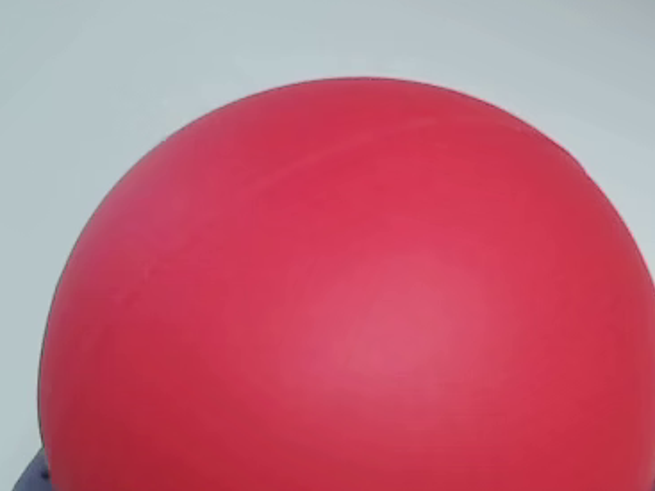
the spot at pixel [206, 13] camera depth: 9.0in
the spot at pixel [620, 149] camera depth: 7.7in
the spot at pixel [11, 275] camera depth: 7.9in
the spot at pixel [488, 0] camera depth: 8.6in
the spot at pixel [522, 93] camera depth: 8.0in
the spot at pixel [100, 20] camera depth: 9.1in
